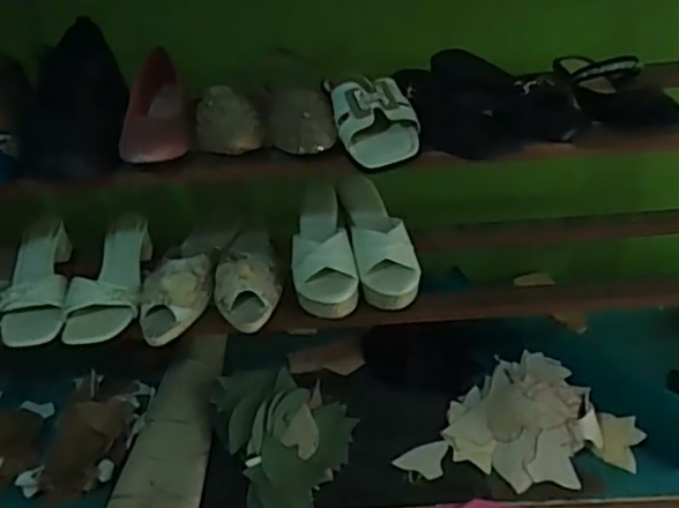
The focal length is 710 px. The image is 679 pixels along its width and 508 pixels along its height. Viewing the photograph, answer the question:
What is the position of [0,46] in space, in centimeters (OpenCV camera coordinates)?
(-43.5, -26.6, 91.8)

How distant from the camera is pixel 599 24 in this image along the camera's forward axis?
1.043m

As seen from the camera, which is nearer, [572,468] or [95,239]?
[572,468]

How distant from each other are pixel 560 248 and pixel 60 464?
0.921m

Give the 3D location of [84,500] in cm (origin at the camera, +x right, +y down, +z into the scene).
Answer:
(-36.5, 35.4, 102.6)

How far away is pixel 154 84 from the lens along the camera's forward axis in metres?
0.913

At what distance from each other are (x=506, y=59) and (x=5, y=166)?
2.373 ft

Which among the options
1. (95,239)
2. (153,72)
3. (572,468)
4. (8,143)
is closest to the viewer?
(8,143)

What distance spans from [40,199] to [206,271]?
366 millimetres

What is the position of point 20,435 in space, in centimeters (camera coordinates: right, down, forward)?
(-51.0, 29.1, 114.2)

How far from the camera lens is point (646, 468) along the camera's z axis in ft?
3.310

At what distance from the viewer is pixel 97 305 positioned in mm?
924

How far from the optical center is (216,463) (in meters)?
1.018

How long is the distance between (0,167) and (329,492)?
0.592 metres

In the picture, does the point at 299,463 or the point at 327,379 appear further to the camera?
the point at 327,379

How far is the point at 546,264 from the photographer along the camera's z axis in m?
1.325

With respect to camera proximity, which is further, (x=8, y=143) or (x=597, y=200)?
(x=597, y=200)

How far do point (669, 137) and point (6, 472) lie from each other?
1.016 metres

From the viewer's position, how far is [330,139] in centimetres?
79.0

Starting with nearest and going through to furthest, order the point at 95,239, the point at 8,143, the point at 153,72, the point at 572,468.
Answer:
1. the point at 8,143
2. the point at 153,72
3. the point at 572,468
4. the point at 95,239

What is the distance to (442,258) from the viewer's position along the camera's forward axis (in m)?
1.310

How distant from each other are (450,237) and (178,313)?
0.422m

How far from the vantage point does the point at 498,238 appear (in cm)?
109.1
